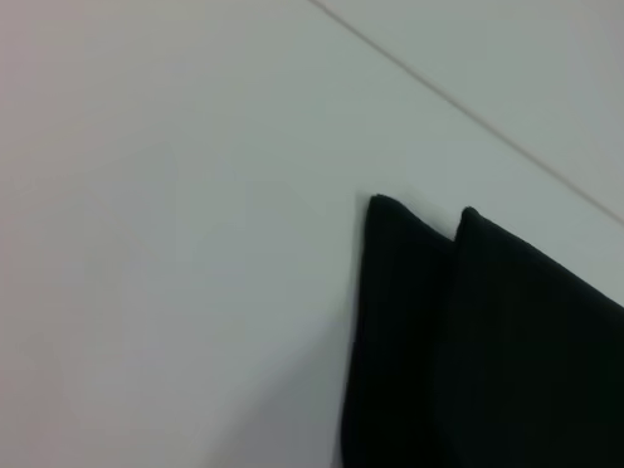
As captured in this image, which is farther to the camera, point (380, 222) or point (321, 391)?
point (380, 222)

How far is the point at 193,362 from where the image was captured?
21.9cm

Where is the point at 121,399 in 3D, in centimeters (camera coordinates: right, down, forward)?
(-5.0, 4.3, 20.1)

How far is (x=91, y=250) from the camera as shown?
0.723 ft

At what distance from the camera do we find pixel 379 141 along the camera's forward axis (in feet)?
1.09

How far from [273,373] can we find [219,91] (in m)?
0.12

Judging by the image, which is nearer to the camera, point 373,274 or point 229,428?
point 229,428

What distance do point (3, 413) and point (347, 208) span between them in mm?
152

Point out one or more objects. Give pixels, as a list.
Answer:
- shirt [515,394]

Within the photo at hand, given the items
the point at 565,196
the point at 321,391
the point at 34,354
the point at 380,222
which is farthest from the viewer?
the point at 565,196

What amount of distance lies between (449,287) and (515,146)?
5.04 inches

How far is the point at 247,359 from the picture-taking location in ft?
0.76

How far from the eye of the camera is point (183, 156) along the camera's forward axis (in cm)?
26.2

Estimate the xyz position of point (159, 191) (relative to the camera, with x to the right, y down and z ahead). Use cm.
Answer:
(-4.9, -1.4, 24.7)

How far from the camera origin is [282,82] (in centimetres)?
31.6

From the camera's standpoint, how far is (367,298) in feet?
0.90

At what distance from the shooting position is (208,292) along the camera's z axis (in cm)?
23.6

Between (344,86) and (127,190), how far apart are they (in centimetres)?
13.4
